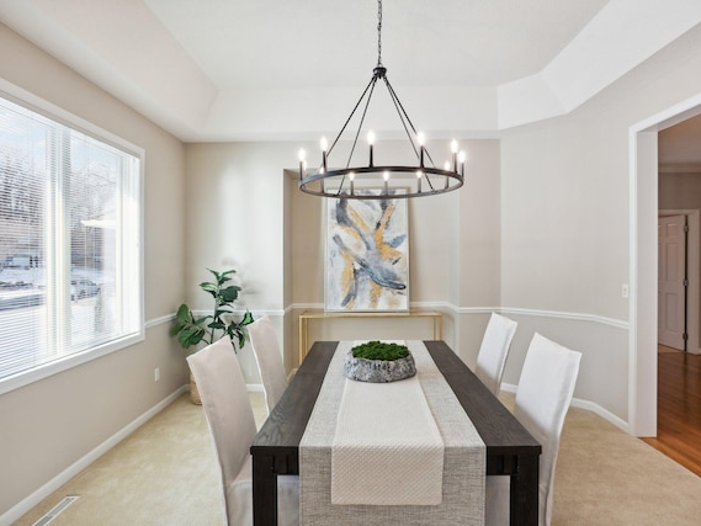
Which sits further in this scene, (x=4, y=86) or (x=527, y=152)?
(x=527, y=152)

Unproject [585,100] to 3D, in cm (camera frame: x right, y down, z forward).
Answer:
(181, -125, 300)

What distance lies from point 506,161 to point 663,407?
2596 millimetres

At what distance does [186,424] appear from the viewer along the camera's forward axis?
3.22 m

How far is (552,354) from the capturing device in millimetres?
1728

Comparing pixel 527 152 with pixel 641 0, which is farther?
pixel 527 152

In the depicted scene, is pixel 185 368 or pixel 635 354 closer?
pixel 635 354

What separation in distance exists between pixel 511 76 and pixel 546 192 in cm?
107

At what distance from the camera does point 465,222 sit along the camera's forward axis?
3876 mm

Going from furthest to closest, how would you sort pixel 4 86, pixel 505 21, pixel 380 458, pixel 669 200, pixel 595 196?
pixel 669 200, pixel 595 196, pixel 505 21, pixel 4 86, pixel 380 458

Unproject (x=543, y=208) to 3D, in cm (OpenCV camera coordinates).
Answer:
(180, -50, 364)

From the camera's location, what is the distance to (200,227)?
13.1 feet

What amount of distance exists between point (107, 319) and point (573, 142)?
159 inches

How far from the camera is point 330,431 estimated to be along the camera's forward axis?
144 centimetres

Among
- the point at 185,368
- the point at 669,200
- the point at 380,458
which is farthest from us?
the point at 669,200

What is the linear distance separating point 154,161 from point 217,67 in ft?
3.17

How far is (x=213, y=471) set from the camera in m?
2.49

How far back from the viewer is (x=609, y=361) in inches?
125

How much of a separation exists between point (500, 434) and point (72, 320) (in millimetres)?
2599

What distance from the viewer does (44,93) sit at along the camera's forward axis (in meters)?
2.31

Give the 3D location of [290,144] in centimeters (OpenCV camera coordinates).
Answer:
(-59, -117, 396)

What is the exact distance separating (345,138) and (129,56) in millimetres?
1871

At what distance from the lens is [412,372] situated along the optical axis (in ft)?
6.61
